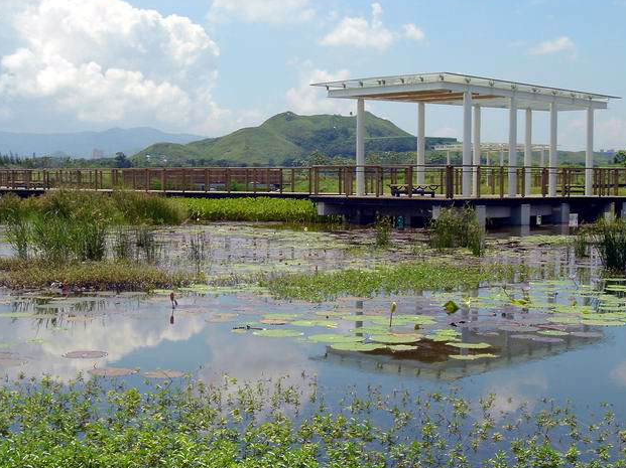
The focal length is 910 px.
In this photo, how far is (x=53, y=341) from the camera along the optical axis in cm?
857

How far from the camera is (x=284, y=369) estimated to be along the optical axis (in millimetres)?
7415

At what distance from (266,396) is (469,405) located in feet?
4.76

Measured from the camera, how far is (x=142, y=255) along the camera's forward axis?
15492mm

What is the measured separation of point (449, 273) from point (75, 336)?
610cm

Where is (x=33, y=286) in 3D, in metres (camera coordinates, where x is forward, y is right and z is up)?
(12.17, -3.75, -0.70)

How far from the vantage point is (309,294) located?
11321mm

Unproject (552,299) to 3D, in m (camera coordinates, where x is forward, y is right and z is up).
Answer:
(11.13, 2.92, -0.80)

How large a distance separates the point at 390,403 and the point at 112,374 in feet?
7.51

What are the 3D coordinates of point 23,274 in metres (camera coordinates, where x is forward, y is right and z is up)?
(12.67, -4.04, -0.56)

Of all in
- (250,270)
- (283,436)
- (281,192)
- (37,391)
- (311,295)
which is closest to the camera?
(283,436)

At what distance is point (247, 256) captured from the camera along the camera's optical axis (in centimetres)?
1597

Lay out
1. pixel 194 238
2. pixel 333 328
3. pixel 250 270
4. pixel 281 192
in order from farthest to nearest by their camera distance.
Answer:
pixel 281 192 > pixel 194 238 > pixel 250 270 > pixel 333 328

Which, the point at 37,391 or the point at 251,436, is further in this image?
the point at 37,391

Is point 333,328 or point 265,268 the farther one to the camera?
point 265,268

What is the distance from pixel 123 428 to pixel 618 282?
9.05 meters

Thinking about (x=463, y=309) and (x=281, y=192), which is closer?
(x=463, y=309)

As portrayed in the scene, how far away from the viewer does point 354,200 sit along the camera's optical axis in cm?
2520

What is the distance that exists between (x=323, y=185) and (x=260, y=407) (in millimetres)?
34834

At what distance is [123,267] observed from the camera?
42.4ft

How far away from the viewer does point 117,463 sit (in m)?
4.88

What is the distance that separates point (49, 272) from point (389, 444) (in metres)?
8.22

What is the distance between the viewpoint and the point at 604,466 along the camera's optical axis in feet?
17.1
